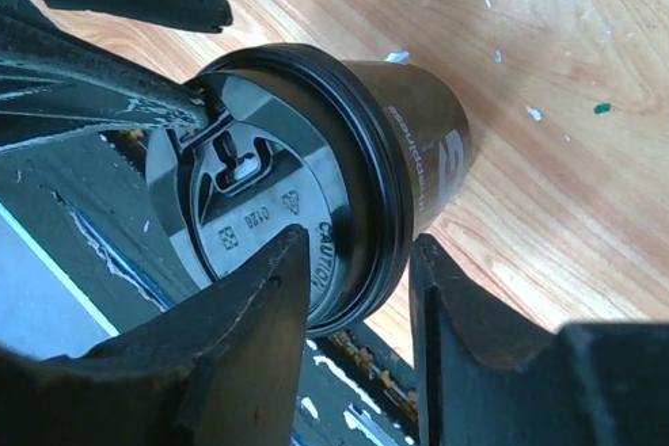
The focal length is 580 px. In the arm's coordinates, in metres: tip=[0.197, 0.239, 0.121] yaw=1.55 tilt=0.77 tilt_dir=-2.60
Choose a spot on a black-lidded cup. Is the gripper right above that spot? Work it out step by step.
Black-lidded cup: pixel (329, 152)
Spot straight below the gripper: (358, 238)
Offset right in the picture ≈ -0.006 m
Offset up in the picture ≈ 0.022 m
Picture right, in the arm's axes = (cos(yaw), sin(yaw)) = (cos(1.55), sin(1.55)) = (0.021, 1.000)
Picture up, in the arm's axes = (-sin(yaw), cos(yaw)) = (-1.000, 0.021)
Move = offset right * picture right + offset up * picture up = -0.006 * (0.021, 1.000) + 0.022 * (-1.000, 0.021) = (-0.022, -0.006) m
Target = tip + move = (0.197, 0.239) + (-0.022, -0.006) = (0.175, 0.233) m
Distance to move = sqrt((-0.022)^2 + (-0.006)^2) = 0.023 m
Lined up (within 0.02 m)? 0.023 >= 0.02, so no
